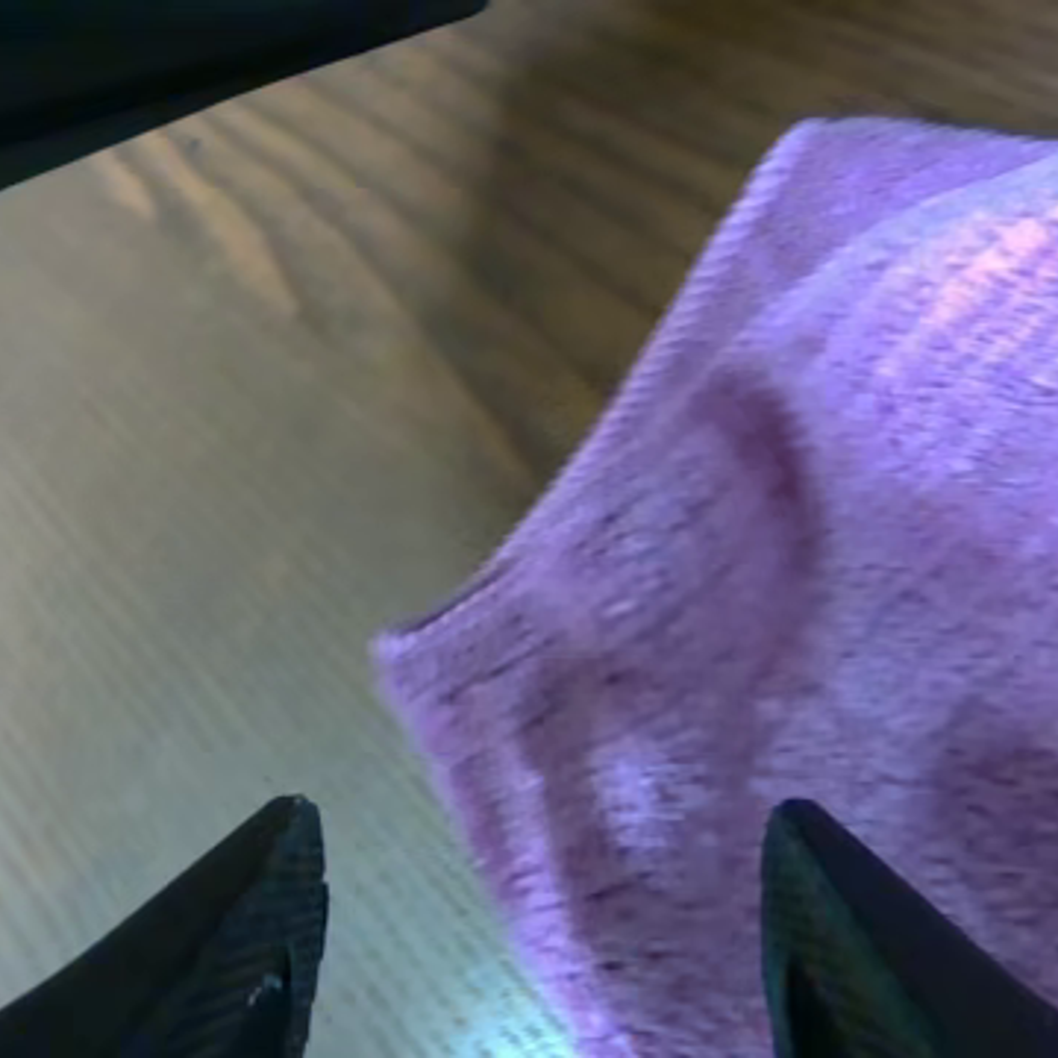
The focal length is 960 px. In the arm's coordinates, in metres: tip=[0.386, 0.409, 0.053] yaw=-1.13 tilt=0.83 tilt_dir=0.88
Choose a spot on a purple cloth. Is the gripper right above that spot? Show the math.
Purple cloth: pixel (991, 562)
Where the gripper would land: (622, 866)
Offset right in the picture ≈ 0.045 m
Offset up in the picture ≈ 0.034 m
Picture right, in the arm's axes = (cos(yaw), sin(yaw)) = (cos(-1.13), sin(-1.13)) = (0.427, -0.904)
Picture up, in the arm's axes = (-sin(yaw), cos(yaw)) = (0.904, 0.427)
Move = offset right × picture right + offset up × picture up = 0.045 × (0.427, -0.904) + 0.034 × (0.904, 0.427) = (0.050, -0.026) m
Target = tip + move = (0.386, 0.409) + (0.050, -0.026) = (0.436, 0.383) m
Distance to move = √(0.050² + (-0.026)²) = 0.056 m
Lined up (within 0.02 m)? 0.056 ≥ 0.02, so no
